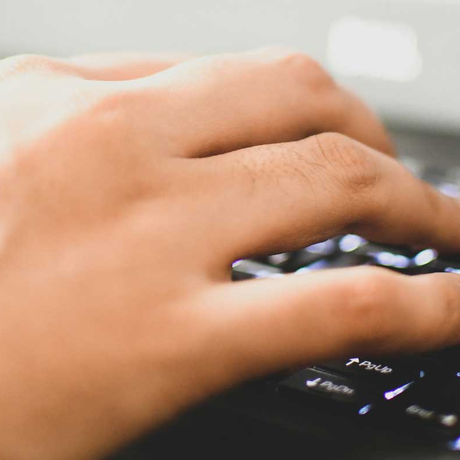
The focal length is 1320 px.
Please tell me the depth of the arrow key @ (x=376, y=372) as seen from the camera. I need it in inches. Just the number.
9.3

Between the arrow key @ (x=376, y=372) and the point at (x=271, y=187), how far is it (inches)? Just the number.
1.6

What's the z-distance of the point at (x=124, y=268) from the camera (inches)? Just the number.
9.3

For this image, determine the depth of the point at (x=271, y=187). I need it in inches. Just the number.
10.0

distance from camera to the point at (x=264, y=334) (inches)? Just the number.
9.0

